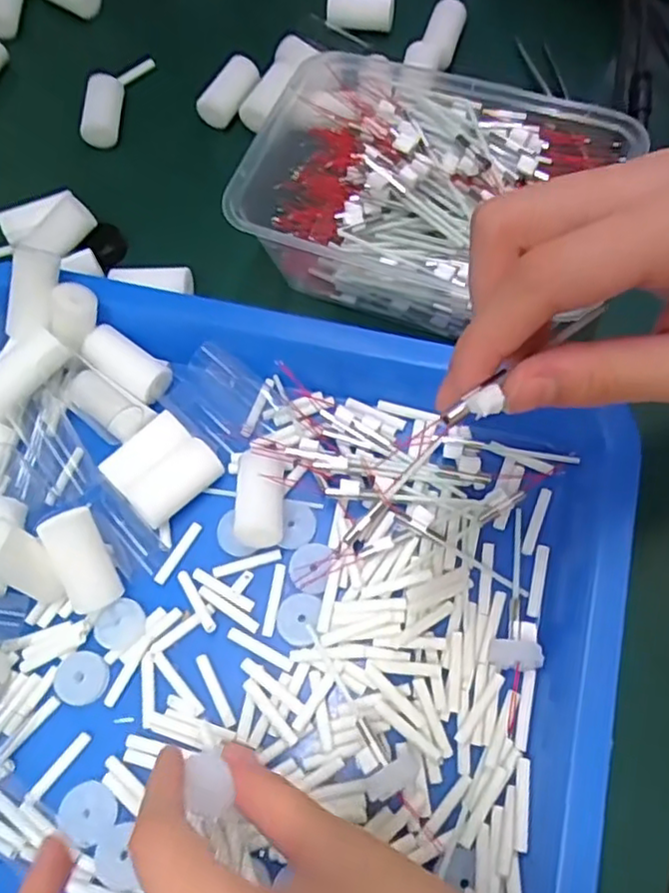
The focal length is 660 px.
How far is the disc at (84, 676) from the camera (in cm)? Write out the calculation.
Edge pixels: (53, 680), (109, 680)
Physical span ≈ 2.3 cm
Apparent span = 109 − 53 = 56 px
Distance = focal length × physical span ÷ apparent span = 660 × 2.3 ÷ 56 = 27.1 cm
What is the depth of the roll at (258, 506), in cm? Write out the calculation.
Edge pixels: (258, 451), (258, 550)
Physical span ≈ 4.3 cm
Apparent span = 550 − 451 = 99 px
Distance = focal length × physical span ÷ apparent span = 660 × 4.3 ÷ 99 = 28.7 cm
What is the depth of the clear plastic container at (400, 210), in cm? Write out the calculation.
Edge pixels: (223, 210), (649, 138)
Physical span ≈ 20.8 cm
Apparent span = √((649 − 223)² + (210 − 138)²) = 432 px
Distance = focal length × physical span ÷ apparent span = 660 × 20.8 ÷ 432 = 31.8 cm
